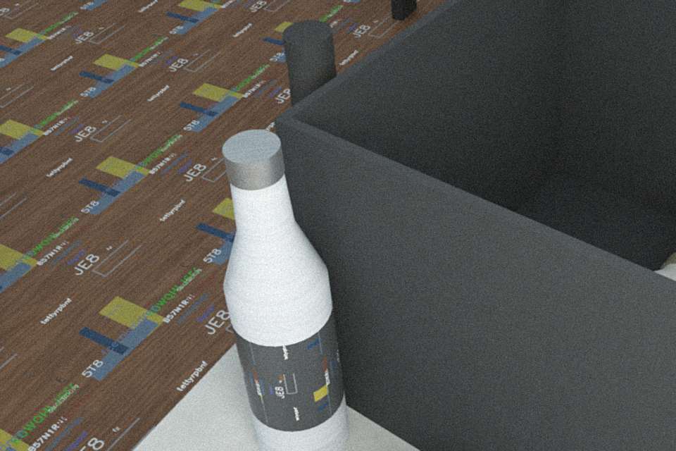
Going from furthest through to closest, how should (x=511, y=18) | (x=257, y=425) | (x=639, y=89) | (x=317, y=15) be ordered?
(x=317, y=15) > (x=639, y=89) > (x=511, y=18) > (x=257, y=425)

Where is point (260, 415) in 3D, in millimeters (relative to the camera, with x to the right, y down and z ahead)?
(-47, 116, 625)

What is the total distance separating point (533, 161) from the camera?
0.810m

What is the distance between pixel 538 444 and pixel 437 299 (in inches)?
3.84

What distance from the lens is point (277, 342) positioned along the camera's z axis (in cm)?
57.3

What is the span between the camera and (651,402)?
0.477 metres

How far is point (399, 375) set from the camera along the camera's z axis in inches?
24.32

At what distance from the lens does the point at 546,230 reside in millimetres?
468

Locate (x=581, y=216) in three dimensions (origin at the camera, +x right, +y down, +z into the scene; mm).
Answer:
(192, -7, 806)

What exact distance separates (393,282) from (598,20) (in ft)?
0.974

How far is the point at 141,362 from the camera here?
1782mm

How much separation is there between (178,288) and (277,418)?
1329 mm

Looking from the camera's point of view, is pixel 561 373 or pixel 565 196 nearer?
pixel 561 373

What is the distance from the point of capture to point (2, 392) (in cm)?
175.8

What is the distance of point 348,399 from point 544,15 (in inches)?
12.04

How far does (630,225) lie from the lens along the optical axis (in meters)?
0.793

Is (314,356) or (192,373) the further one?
(192,373)
